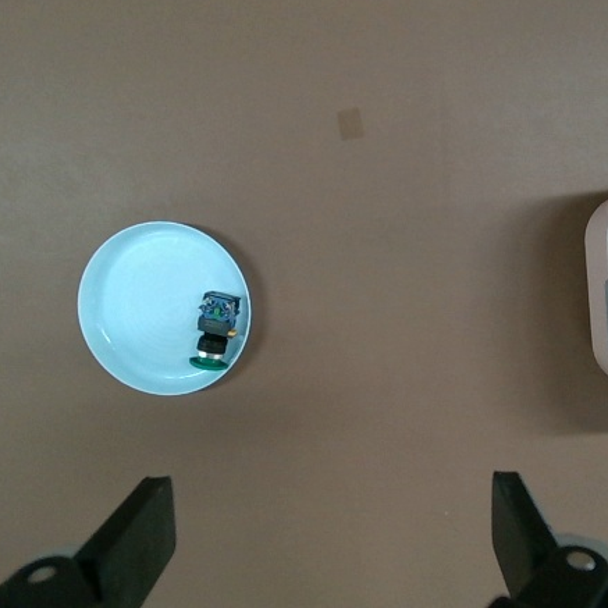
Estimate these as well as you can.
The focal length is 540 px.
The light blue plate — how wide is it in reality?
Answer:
182 mm.
